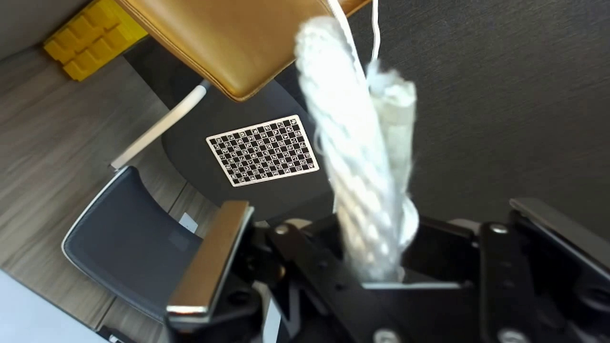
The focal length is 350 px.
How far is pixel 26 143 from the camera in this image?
1.02 meters

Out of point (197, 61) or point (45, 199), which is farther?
point (45, 199)

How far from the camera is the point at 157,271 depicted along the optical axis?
99.8cm

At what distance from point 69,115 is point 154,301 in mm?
677

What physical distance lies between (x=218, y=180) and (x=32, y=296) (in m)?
0.58

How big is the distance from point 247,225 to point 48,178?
116.8cm

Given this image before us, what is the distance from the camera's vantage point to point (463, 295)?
9.3 cm

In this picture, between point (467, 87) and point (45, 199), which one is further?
point (467, 87)

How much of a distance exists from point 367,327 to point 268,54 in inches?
14.30

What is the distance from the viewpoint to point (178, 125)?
1056 mm

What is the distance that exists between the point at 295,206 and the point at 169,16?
3.005 ft

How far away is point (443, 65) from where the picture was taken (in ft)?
4.18

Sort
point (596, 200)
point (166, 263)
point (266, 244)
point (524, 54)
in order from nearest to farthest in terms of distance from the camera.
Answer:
1. point (266, 244)
2. point (166, 263)
3. point (524, 54)
4. point (596, 200)

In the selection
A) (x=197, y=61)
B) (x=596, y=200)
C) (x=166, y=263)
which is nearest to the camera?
(x=197, y=61)

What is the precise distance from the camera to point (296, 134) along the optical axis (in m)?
1.00

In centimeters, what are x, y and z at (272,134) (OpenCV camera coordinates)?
(-9.4, -10.9, 101.2)

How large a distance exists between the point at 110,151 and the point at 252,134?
0.57m

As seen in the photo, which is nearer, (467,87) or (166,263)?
(166,263)

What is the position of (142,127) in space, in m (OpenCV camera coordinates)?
(-0.634, -0.175, 1.366)

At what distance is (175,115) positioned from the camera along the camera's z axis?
0.79m

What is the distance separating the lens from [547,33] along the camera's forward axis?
115.8 cm

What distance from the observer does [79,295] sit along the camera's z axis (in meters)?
1.02

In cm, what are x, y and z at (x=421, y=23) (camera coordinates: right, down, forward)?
(39.9, -51.2, 120.1)
